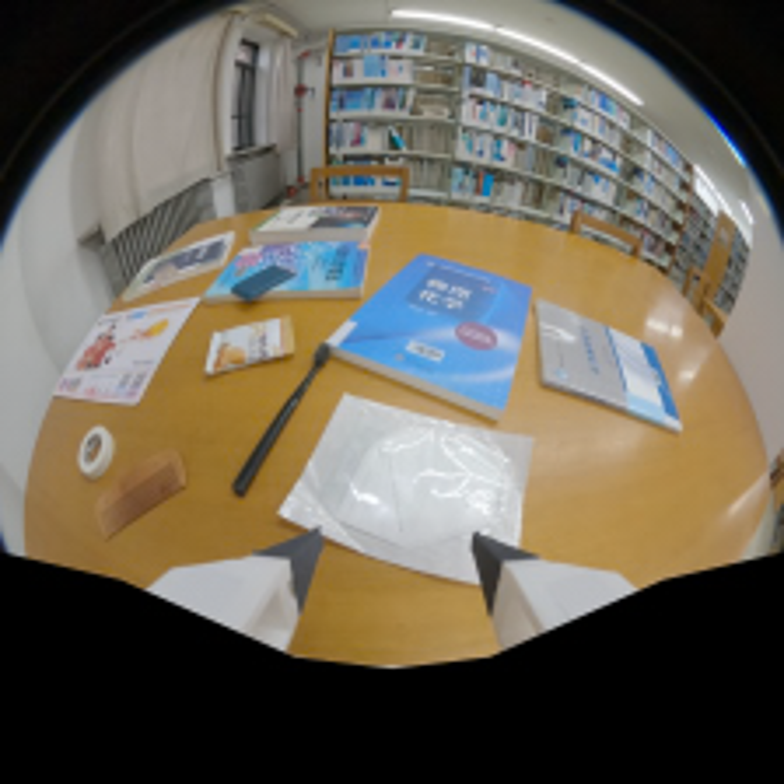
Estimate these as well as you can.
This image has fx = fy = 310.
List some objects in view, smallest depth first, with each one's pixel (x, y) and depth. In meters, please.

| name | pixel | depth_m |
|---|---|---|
| black stick | [246, 477] | 0.227 |
| clear plastic bag | [379, 481] | 0.238 |
| blue book | [449, 330] | 0.355 |
| blue book | [320, 267] | 0.444 |
| wooden chair | [579, 222] | 0.782 |
| wooden chair | [330, 173] | 0.894 |

